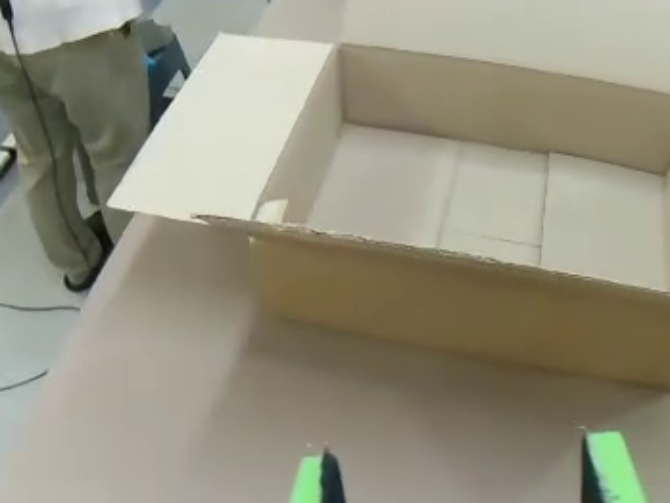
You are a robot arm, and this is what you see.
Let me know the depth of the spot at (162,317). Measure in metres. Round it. Its depth is about 0.59 m.
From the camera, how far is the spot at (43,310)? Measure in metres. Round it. Depth: 1.72 m.
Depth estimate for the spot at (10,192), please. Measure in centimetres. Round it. Estimated at 200 cm.
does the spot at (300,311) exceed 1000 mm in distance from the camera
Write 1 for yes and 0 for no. 0
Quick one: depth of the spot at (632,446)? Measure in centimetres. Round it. Maybe 49 cm.
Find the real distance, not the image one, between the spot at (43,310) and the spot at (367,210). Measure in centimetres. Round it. About 135 cm apart.
